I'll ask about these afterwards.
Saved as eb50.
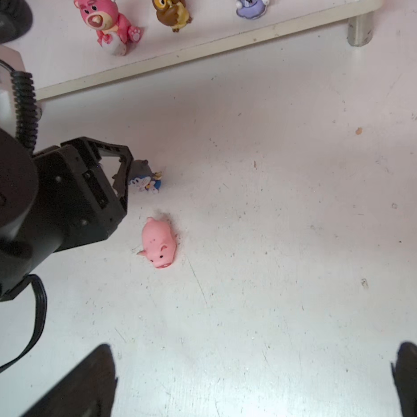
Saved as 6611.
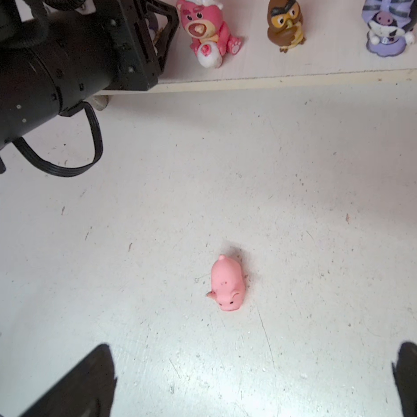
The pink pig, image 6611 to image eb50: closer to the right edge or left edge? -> Left edge.
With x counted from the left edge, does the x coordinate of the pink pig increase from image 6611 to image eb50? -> No.
